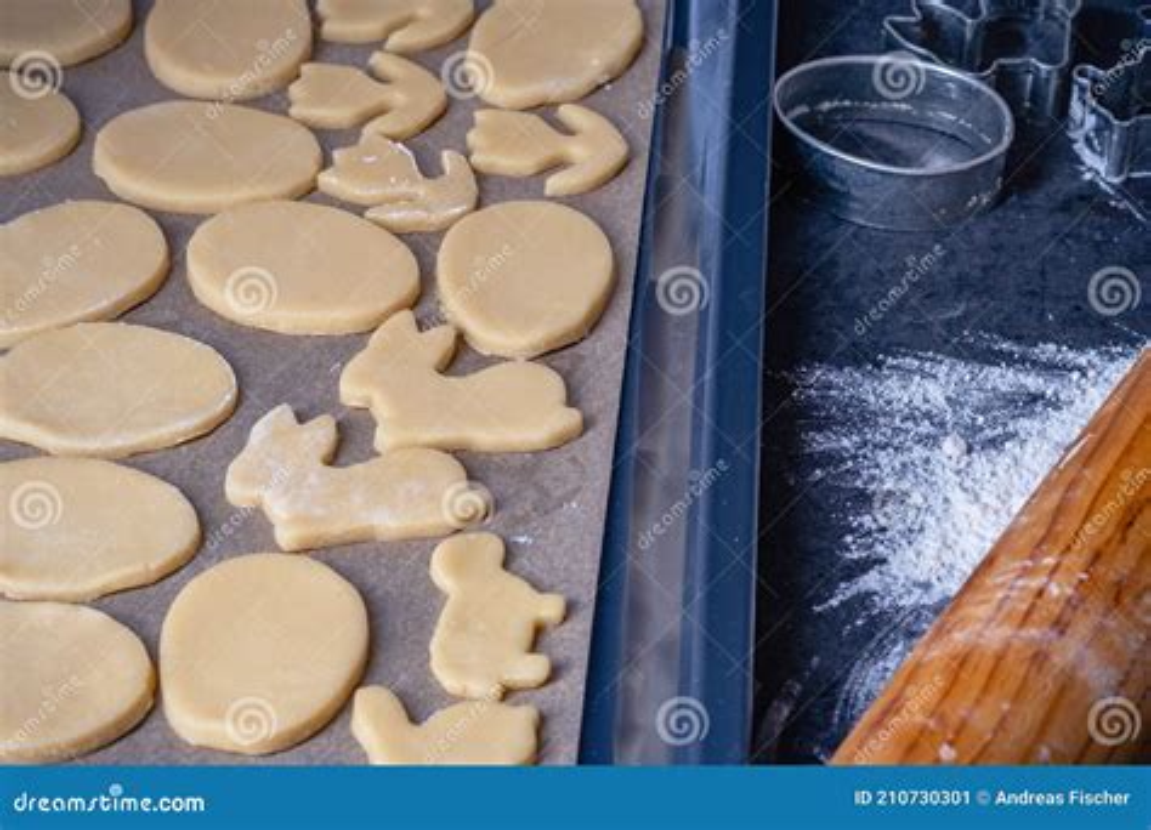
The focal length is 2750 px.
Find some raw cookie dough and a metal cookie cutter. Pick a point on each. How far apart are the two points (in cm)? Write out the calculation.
Raw cookie dough: at (348, 489), depth ≈ 72.2 cm
Metal cookie cutter: at (897, 139), depth ≈ 88.5 cm
Difference across the image ≈ 19.6 cm
Depth difference = 88.5 - 72.2 = 16.3 cm
Distance = √(difference across the image² + depth difference²) = √(19.6² + 16.3²) = 25.5 cm
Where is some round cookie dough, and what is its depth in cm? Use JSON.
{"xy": [299, 268], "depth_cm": 79.3}
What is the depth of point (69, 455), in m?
0.74
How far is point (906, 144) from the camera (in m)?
0.88
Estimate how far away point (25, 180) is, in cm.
83.0
